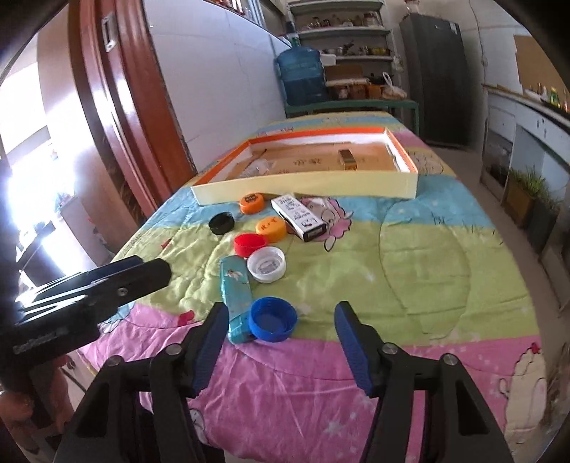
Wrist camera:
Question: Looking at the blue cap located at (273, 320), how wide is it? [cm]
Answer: 3.0 cm.

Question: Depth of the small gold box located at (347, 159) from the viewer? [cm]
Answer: 28.0 cm.

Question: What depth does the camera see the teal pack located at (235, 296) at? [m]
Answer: 0.157 m.

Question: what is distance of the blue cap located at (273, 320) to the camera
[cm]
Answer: 13.6 cm.

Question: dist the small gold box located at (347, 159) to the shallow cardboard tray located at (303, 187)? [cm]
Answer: 9.0 cm.

